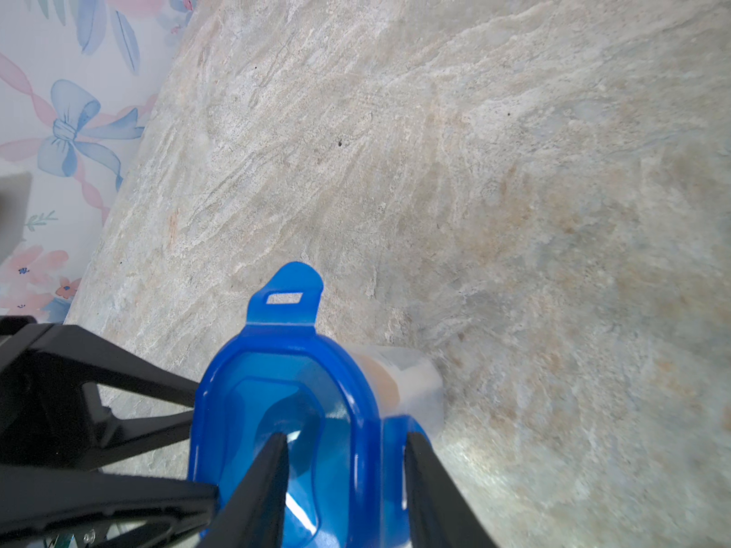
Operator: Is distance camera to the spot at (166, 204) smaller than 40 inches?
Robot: yes
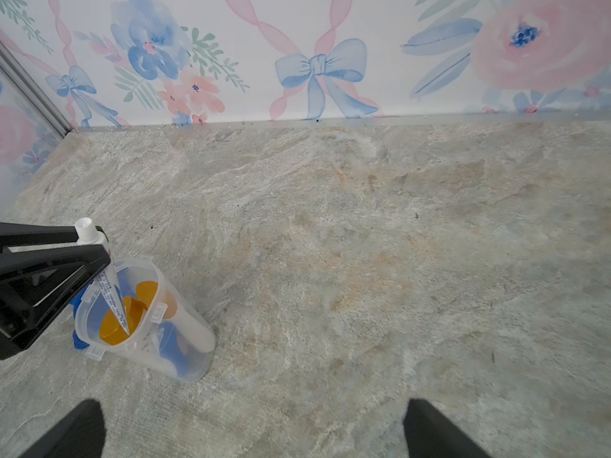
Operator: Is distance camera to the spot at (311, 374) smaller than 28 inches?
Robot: yes
